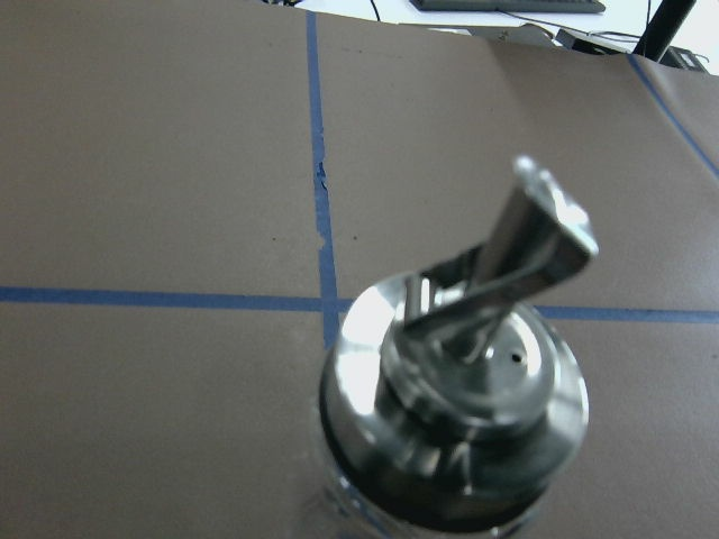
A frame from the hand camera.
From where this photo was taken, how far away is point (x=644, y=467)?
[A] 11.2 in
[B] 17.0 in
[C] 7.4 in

A

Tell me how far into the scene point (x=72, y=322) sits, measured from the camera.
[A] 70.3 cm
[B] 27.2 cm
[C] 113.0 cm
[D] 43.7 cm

B

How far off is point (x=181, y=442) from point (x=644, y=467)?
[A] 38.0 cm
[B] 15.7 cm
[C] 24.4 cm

C

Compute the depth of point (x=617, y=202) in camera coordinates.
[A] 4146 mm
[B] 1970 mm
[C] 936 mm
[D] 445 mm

D

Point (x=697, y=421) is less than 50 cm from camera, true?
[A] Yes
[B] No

A

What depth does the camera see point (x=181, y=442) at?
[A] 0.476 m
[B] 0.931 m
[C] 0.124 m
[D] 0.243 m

D

